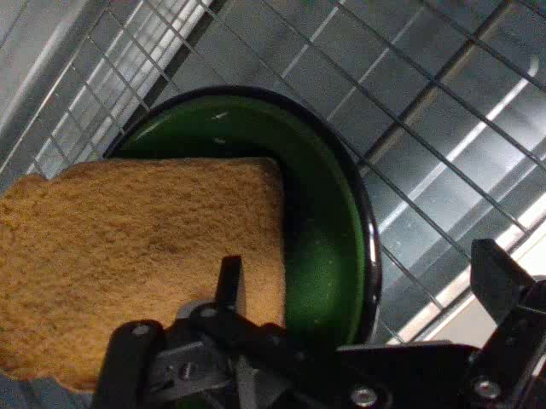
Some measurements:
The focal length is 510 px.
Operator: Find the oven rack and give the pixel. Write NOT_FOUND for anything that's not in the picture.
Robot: x=443, y=111
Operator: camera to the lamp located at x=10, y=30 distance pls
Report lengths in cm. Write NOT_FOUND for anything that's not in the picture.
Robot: NOT_FOUND
